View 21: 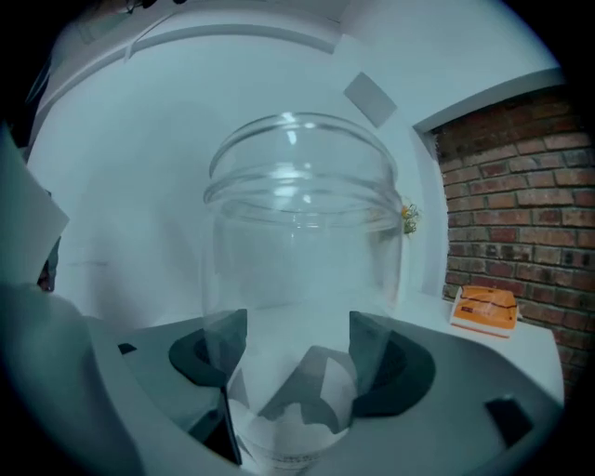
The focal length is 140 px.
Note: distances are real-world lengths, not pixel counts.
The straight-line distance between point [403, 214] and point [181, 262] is 634 mm.
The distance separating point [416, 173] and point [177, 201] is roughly 767 mm.
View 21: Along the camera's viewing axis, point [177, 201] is 316 mm out.
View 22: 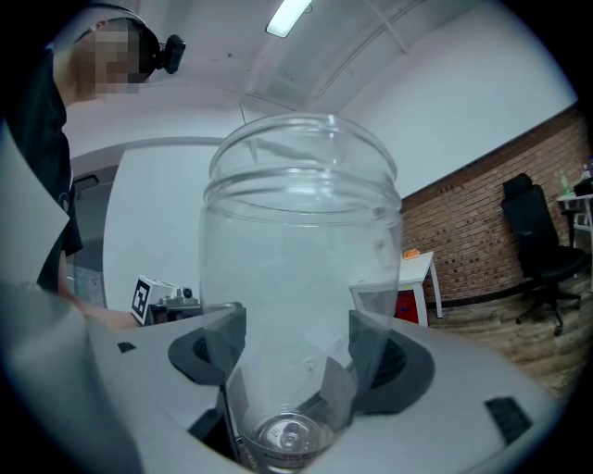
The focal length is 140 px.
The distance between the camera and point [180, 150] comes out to 697 mm.
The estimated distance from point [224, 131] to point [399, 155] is 1771 mm.
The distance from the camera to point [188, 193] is 703 mm.
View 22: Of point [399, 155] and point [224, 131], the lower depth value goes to point [224, 131].
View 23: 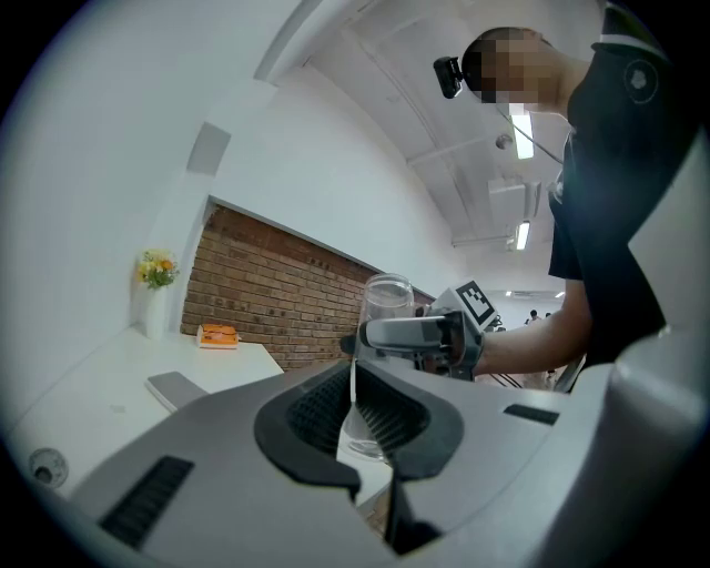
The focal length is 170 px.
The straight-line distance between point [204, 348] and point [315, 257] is 869 mm.
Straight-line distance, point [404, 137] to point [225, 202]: 2038 mm.
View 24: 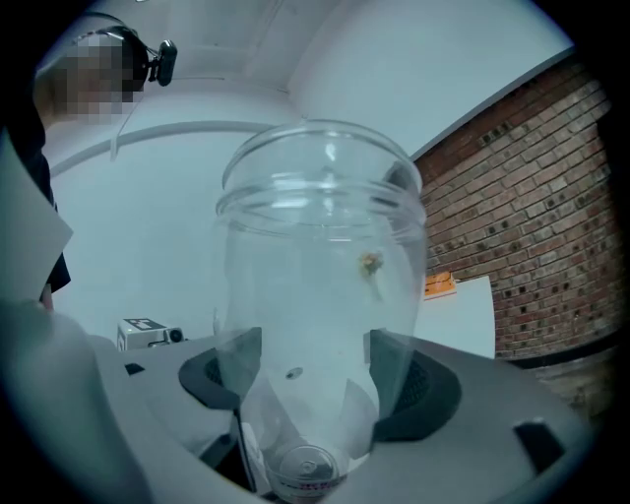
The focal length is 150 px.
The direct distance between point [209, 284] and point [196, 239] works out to 198 mm.
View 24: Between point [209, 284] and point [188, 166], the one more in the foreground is point [209, 284].
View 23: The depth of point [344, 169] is 1170 mm.
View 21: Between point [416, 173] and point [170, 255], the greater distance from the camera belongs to point [416, 173].
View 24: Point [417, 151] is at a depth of 562 mm.
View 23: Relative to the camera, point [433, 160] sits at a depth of 1813 mm.
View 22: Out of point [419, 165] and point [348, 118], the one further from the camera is point [348, 118].
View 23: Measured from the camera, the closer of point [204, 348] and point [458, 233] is point [204, 348].
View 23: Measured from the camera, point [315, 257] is 1182 mm away.
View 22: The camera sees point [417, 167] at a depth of 1106 mm.
